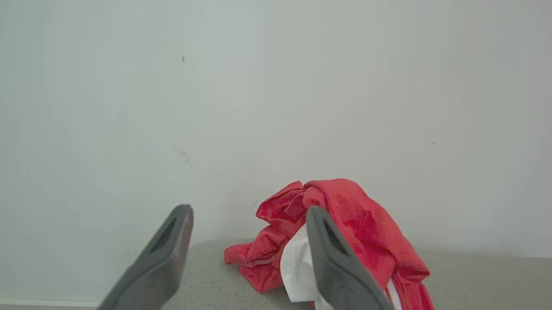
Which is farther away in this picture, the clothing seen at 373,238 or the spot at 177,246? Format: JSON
{"estimate": "clothing seen at 373,238"}
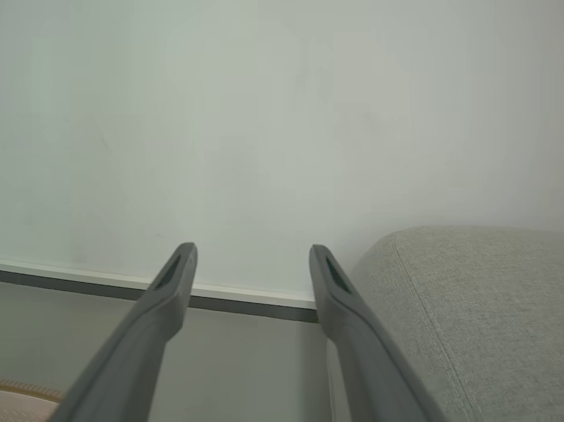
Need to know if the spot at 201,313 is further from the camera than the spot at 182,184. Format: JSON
{"estimate": true}
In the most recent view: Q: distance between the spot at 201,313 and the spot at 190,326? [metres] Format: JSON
{"estimate_m": 0.039}
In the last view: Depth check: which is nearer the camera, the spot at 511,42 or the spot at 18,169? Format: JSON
{"estimate": "spot at 511,42"}
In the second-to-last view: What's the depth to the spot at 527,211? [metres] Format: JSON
{"estimate_m": 0.837}
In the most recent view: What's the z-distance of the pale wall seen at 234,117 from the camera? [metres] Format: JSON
{"estimate_m": 0.440}
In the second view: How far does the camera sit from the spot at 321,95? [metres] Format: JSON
{"estimate_m": 0.423}
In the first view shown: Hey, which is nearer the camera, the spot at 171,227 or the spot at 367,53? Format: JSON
{"estimate": "spot at 171,227"}
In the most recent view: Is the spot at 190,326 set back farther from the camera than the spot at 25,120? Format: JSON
{"estimate": true}
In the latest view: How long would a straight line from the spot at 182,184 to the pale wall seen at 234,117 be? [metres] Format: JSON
{"estimate_m": 0.148}
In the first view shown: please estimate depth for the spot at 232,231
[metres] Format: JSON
{"estimate_m": 0.602}
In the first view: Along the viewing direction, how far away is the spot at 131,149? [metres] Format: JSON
{"estimate_m": 0.498}
